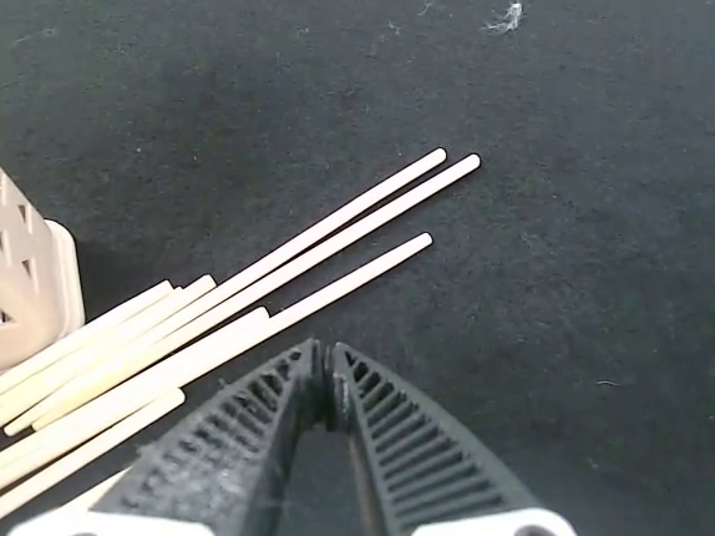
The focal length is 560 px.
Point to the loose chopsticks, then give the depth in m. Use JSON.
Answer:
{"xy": [270, 282], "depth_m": 0.209}

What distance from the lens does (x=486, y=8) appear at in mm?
268

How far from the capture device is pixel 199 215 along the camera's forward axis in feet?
0.757

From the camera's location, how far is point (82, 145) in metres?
0.258

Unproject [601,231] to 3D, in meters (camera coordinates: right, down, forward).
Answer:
(0.088, -0.013, 0.204)

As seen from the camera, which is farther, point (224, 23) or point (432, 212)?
point (224, 23)

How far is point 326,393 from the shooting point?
0.132 metres

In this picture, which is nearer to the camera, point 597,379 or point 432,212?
point 597,379

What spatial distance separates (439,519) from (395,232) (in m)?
0.142

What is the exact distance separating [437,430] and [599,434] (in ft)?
0.309

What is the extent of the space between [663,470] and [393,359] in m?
0.086

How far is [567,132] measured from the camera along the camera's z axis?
0.744ft

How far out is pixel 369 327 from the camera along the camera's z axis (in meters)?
0.201

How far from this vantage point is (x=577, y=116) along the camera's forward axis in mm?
230

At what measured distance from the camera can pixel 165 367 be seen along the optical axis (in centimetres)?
19.6

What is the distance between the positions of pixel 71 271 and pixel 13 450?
0.212ft

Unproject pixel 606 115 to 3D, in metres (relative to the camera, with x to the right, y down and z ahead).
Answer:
(0.100, -0.061, 0.229)
